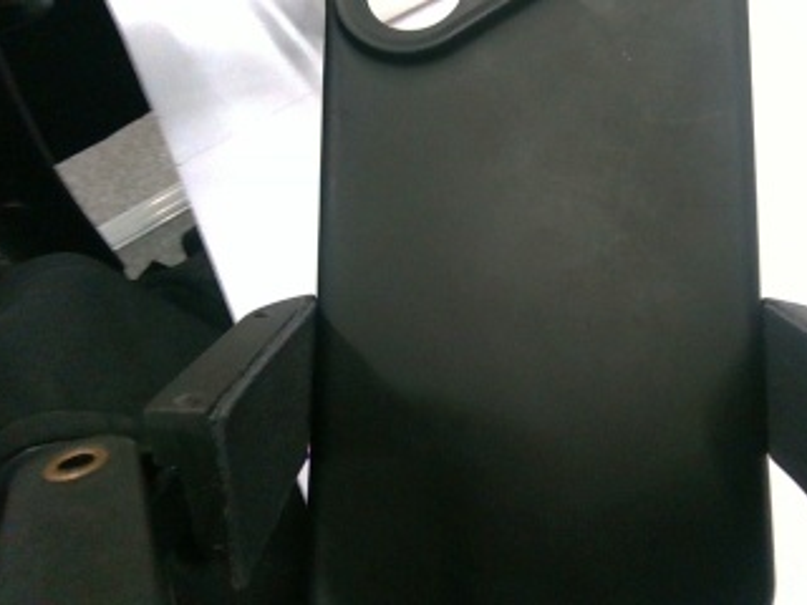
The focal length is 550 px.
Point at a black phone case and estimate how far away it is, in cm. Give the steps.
Position in the image: (540, 417)
Opposite edges: (321, 302), (757, 302)
Apparent span = 757 - 321 = 436 px
Physical span ≈ 6.5 cm
Distance = focal length * physical span / apparent span = 550 * 6.5 / 436 = 8.2 cm
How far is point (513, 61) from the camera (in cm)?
8.3
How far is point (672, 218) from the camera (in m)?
0.080
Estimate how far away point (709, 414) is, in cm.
7.8
